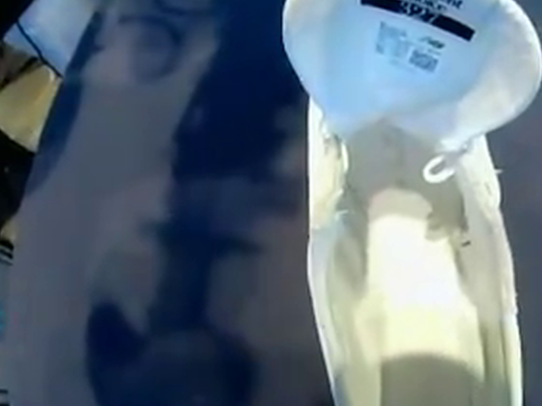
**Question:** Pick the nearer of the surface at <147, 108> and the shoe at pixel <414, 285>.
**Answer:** The shoe at pixel <414, 285>

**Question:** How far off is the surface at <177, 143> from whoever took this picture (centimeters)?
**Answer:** 32.9 cm

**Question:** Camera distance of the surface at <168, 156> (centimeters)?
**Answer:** 32.8 cm

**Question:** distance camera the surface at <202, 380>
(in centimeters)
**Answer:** 24.7 cm

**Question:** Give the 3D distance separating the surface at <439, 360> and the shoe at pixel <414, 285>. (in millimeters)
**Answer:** 45 mm

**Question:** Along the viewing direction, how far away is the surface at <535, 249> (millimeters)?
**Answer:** 202 mm

